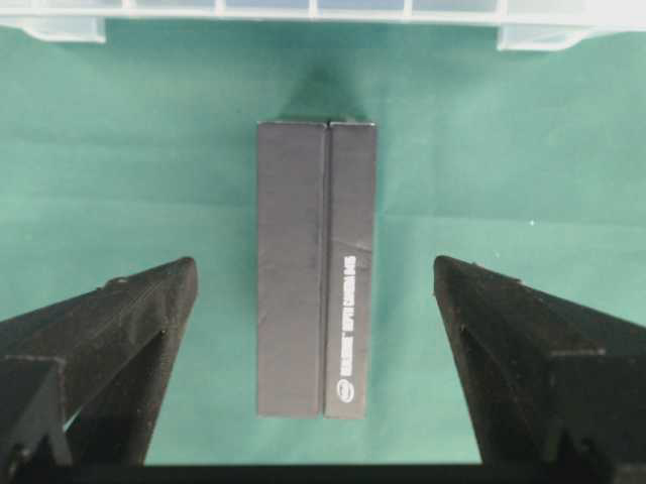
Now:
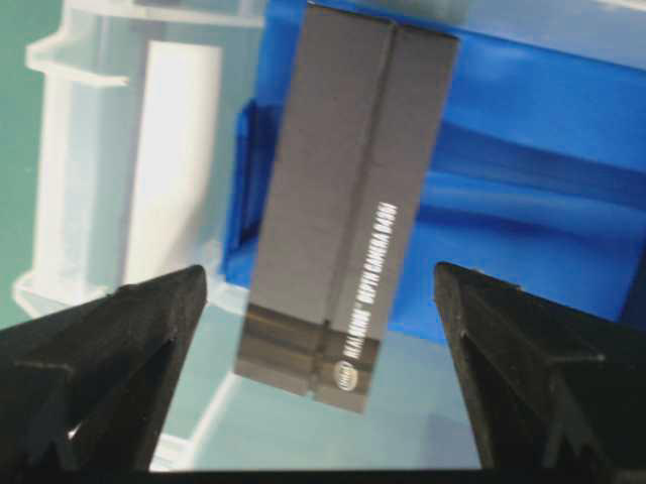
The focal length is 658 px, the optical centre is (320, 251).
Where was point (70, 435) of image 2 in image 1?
on the gripper
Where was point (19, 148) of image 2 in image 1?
out of view
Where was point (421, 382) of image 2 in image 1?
[263, 90]
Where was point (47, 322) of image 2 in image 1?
on the gripper
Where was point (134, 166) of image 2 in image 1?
out of view
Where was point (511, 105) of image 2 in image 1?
out of view
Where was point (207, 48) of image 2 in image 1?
out of view
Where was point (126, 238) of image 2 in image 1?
out of view
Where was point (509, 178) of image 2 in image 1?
out of view
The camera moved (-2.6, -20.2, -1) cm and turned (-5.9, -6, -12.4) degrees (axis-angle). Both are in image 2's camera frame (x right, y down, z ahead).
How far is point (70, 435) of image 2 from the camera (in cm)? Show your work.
Same point in image 1: it moves with the camera, so can't triangulate
Estimated depth ≈ 8.9 cm
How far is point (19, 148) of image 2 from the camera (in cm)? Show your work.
Same point in image 1: out of view, so can't triangulate
Estimated depth ≈ 37.1 cm
